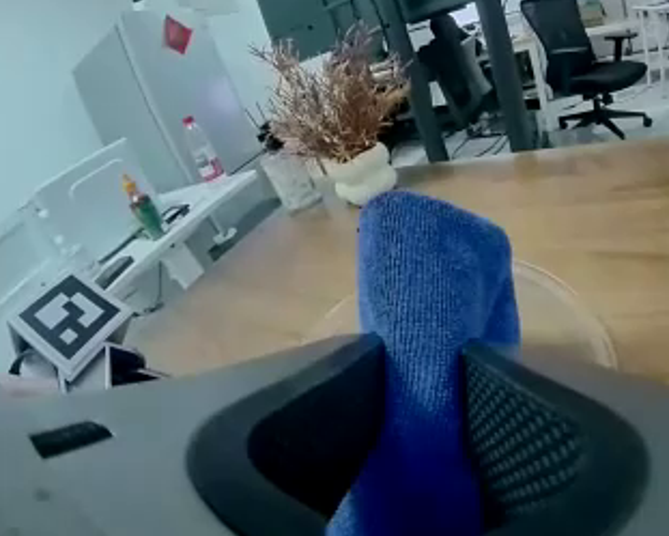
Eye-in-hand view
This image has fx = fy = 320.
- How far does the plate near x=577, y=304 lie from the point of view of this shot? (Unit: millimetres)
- 211 millimetres
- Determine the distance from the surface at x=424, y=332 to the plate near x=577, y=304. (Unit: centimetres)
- 18.7 centimetres
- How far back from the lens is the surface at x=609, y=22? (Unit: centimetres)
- 162.6 centimetres
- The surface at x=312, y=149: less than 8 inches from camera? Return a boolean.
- False
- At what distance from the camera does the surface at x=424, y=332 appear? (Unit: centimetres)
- 10.6 centimetres
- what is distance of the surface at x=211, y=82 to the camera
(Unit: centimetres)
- 146.5 centimetres
